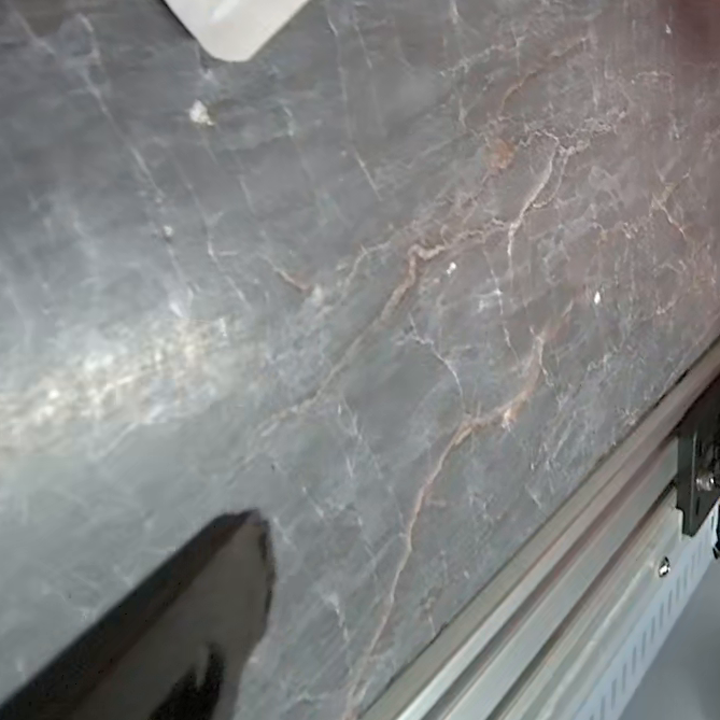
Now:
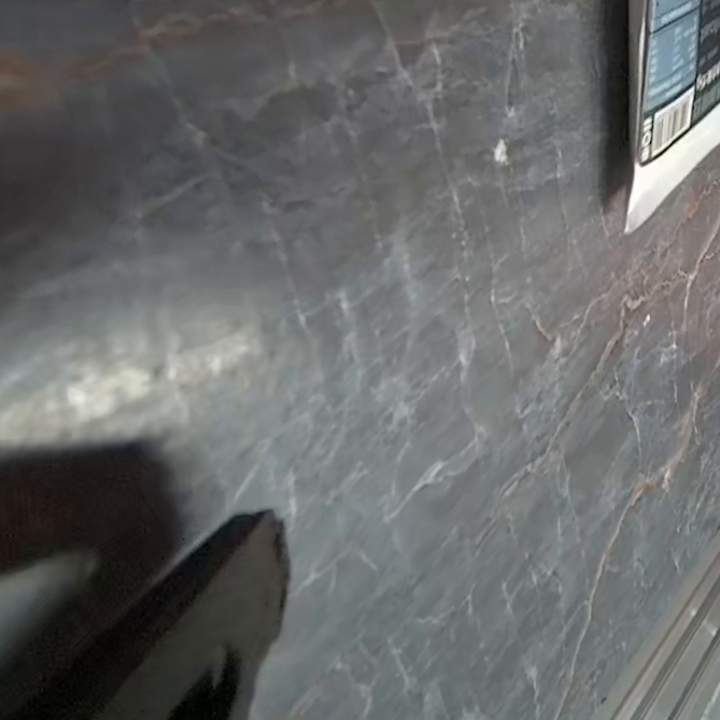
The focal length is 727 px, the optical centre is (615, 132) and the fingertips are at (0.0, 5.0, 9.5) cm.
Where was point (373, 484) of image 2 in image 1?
[67, 426]
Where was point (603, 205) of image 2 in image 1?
[363, 160]
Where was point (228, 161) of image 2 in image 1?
out of view
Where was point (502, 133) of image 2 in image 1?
[197, 95]
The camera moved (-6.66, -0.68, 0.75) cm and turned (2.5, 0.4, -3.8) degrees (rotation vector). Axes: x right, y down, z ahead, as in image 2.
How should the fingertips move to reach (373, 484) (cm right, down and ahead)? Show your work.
Same point in image 1: (67, 426)
Lens distortion: small
Without the rotation = (67, 426) rotated by (-2.5, -0.4, 3.8) degrees = (29, 427)
Disparity in x = 29 - 373 = -344 px
Pixels from centre = 29 - 615 = -586 px
Depth = (focal length × move right - pixels from centre × move ahead) / disparity = (727 × (-6.66) - (-586) × 0.75) / (-344) = (-4841.82 - (-439.5)) / (-344) = -4402.32 / (-344) = 12.8 cm
Right of the camera ≈ -4.3 cm
Down from the camera ≈ 5.8 cm
Offset = (right, down, depth) - fingertips = (-4.3, 5.8, 12.8) - (0.0, 5.0, 9.5) = (-4.3, 0.8, 3.3) cm
Between the fingers? no
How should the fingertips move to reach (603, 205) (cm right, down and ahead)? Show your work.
Same point in image 1: (363, 160)
Lens distortion: small
Without the rotation = (363, 160) rotated by (-2.5, -0.4, 3.8) degrees = (354, 175)
Disparity in x = 354 - 603 = -249 px
Pixels from centre = 354 - 615 = -261 px
Depth = (focal length × move right - pixels from centre × move ahead) / disparity = (727 × (-6.66) - (-261) × 0.75) / (-249) = (-4841.82 - (-195.75)) / (-249) = -4646.07 / (-249) = 18.7 cm
Right of the camera = (x - centre x) × depth / focal length = (603 - 615) × 18.7 / 727 = -0.3 cm
Down from the camera = (y - centre y) × depth / focal length = (205 - 132) × 18.7 / 727 = 1.9 cm
Offset = (right, down, depth) - fingertips = (-0.3, 1.9, 18.7) - (0.0, 5.0, 9.5) = (-0.3, -3.1, 9.2) cm
Between the fingers? no
